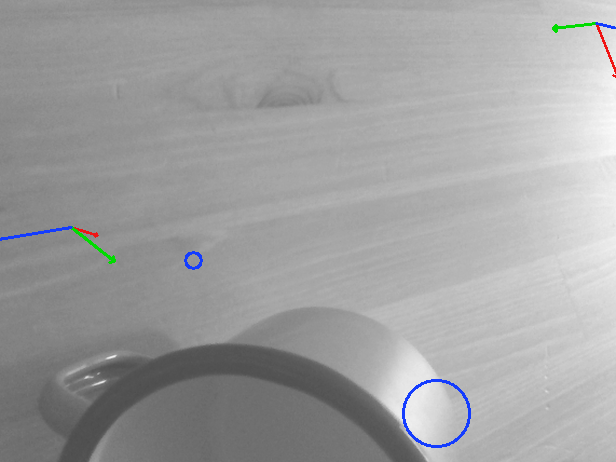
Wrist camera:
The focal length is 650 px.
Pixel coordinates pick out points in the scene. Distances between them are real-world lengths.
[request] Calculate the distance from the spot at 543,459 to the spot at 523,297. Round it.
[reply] The distance is about 7 cm.
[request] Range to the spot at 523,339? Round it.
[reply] It's 32 cm away.
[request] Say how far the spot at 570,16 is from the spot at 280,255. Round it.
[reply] My estimate is 29 cm.
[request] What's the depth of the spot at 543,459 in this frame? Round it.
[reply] 30 cm.
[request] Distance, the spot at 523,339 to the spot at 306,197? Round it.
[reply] Somewhere around 13 cm.
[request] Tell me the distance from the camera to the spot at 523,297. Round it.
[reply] I'd estimate 32 cm.
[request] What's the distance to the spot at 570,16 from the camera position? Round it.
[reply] I'd estimate 43 cm.
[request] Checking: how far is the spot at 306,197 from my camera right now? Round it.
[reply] 27 cm.
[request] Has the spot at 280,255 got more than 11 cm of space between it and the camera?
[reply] Yes
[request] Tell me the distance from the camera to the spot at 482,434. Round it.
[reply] 28 cm.
